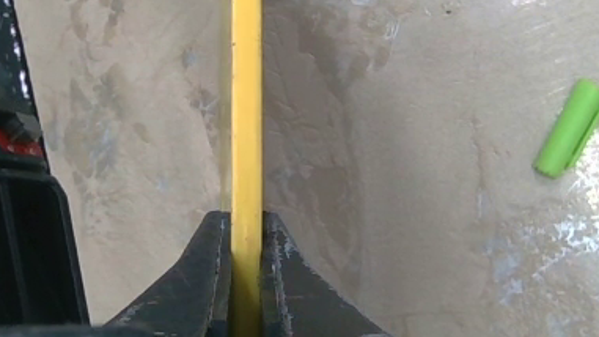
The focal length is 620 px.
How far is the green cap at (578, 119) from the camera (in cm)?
25.5
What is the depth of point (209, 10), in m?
0.337
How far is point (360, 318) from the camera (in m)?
0.084
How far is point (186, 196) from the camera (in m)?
0.334
